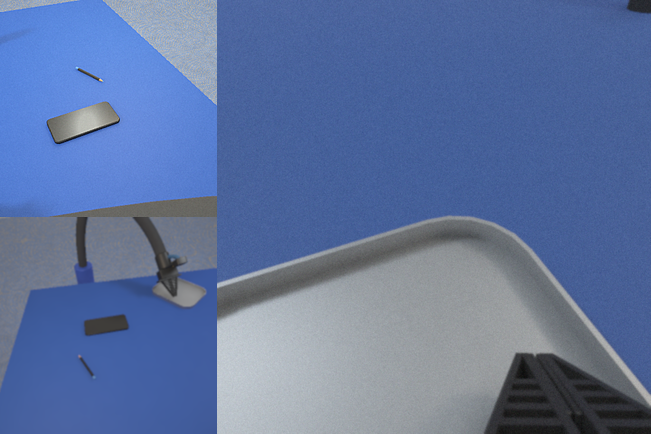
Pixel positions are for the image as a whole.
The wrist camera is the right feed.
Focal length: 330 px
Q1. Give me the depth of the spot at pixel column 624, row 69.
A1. Around 11.6 inches.

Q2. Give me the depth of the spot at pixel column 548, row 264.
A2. Around 5.7 inches.

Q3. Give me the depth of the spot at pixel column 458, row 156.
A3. Around 8.1 inches.

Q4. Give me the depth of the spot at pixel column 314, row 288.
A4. Around 5.3 inches.

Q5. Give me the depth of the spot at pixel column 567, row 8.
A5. Around 17.7 inches.

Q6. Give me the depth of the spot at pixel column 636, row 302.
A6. Around 5.1 inches.

